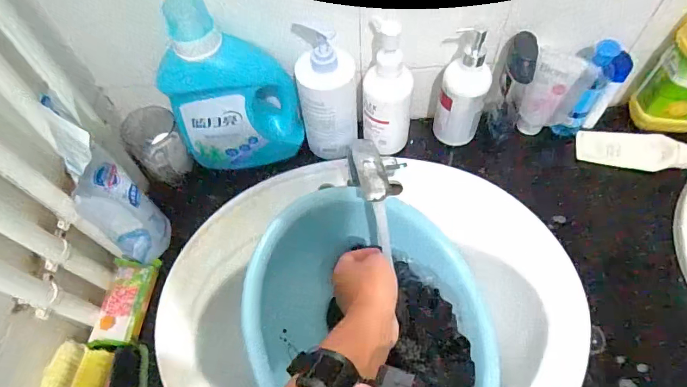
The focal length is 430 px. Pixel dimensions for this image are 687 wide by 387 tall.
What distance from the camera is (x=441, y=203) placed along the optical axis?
0.650m

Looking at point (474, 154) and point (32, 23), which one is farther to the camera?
point (474, 154)

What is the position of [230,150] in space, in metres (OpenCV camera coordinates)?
(-0.170, -0.064, 0.643)

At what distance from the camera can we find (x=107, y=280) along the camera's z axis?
57.0 centimetres

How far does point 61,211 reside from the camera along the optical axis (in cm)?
49.0

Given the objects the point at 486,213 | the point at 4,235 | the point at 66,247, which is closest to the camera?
the point at 4,235

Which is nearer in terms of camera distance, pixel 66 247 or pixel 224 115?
pixel 66 247

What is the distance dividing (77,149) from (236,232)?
23.0 cm

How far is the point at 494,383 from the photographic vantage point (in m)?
0.521

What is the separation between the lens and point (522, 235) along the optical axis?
60.8cm

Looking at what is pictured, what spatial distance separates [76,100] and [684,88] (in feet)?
2.676

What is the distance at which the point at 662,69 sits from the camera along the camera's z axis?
617 mm

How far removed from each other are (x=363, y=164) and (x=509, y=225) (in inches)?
9.98

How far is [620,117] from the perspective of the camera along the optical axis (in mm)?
700

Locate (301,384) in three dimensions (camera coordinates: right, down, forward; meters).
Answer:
(-0.031, 0.144, 0.324)

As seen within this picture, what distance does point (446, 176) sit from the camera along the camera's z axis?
0.655m

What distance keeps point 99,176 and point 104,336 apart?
20.2 centimetres

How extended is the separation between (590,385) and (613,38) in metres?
0.449

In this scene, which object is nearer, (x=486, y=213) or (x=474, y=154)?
(x=486, y=213)

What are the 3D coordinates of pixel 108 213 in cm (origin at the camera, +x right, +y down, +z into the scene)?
(-27.0, 2.3, 49.4)

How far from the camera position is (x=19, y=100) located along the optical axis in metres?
0.452

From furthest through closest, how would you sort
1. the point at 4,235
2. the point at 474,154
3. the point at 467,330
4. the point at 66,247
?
the point at 474,154 → the point at 467,330 → the point at 66,247 → the point at 4,235

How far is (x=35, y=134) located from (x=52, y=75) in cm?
7.9
